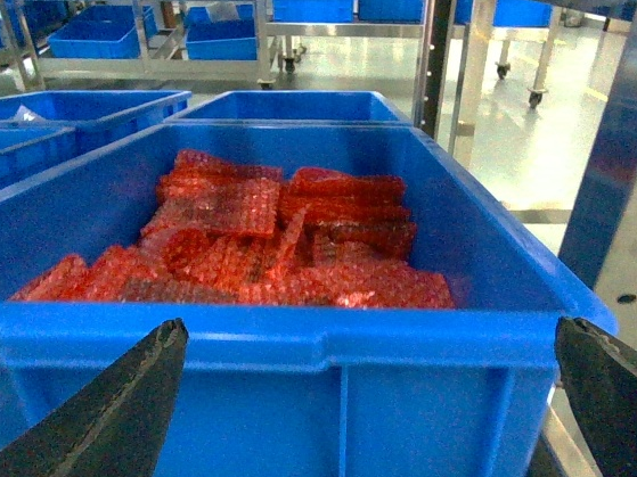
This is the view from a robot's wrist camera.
What's the camera-distance offset of point 531,279 beyond point 318,331, in cm? Roughly is fine. Answer: 5
What's the distance from my viewpoint to point 536,277, in cm? Roughly is fine. Answer: 22
What's the as-the-crow-flies distance from point 409,433 to point 531,279, in cm? Roughly is fine. Answer: 9
Point 271,370 — depth, in cm? Roughly is fine. Answer: 17
Calculate the distance from point 536,277 to point 628,273. Answer in cm. Roughly is fine. Answer: 12
Let me know the depth of point 157,256. Answer in cm. Roughly is fine. Answer: 39
